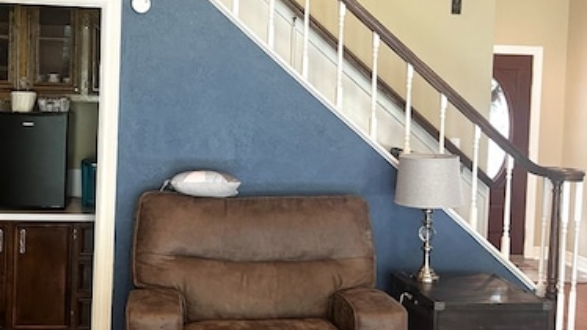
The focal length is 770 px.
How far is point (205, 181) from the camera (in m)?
3.820
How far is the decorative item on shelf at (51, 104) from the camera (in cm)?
480.9
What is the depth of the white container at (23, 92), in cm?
462.1
